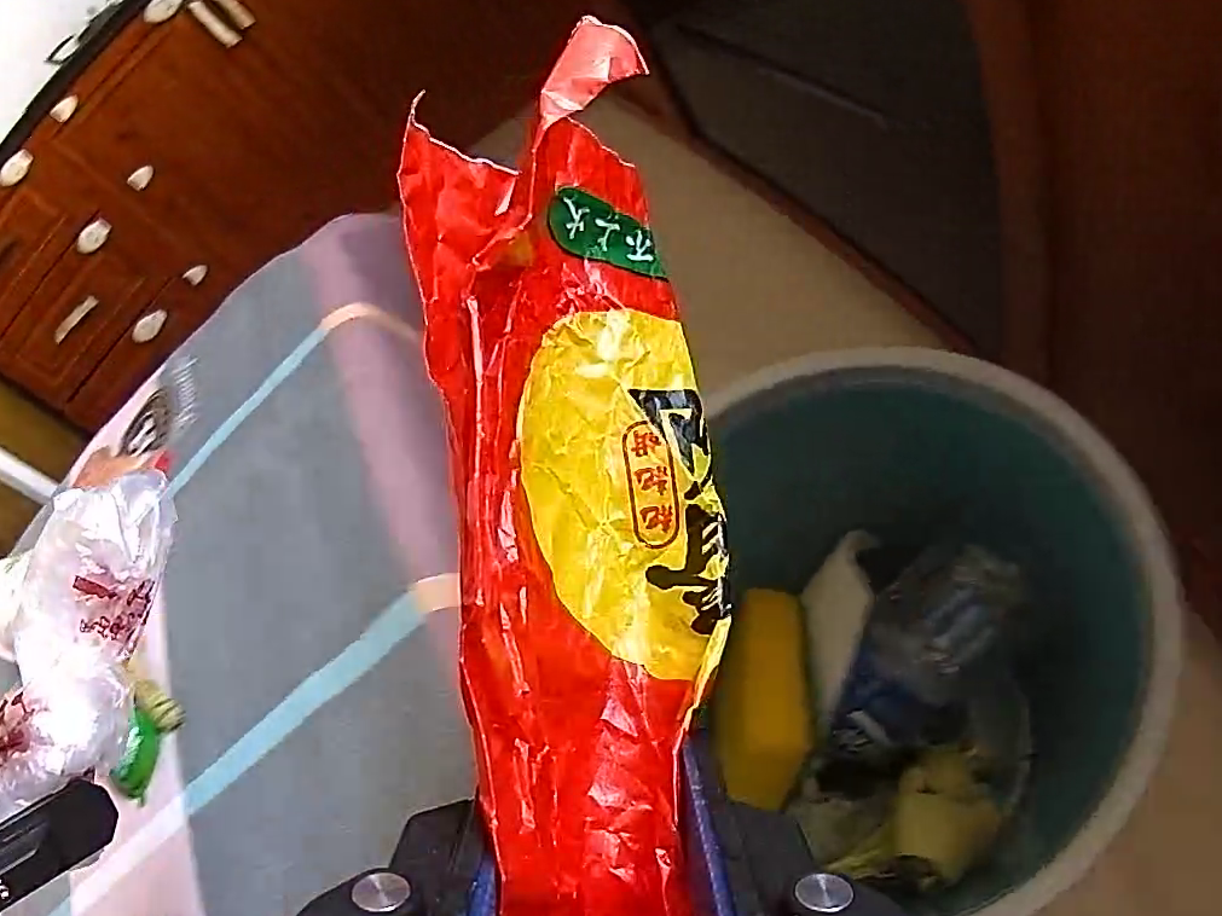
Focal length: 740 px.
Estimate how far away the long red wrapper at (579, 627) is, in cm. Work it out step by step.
Physical size ≈ 3.8 cm
Edges: (460, 637), (731, 615)
Size in the image = √((731 − 460)² + (637 − 615)²) = 272 px
Distance from the camera = focal length × physical size / size in the image = 740 × 3.8 / 272 = 10.3 cm
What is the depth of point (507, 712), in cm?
9.4
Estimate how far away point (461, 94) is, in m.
1.171
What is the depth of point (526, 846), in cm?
8.9
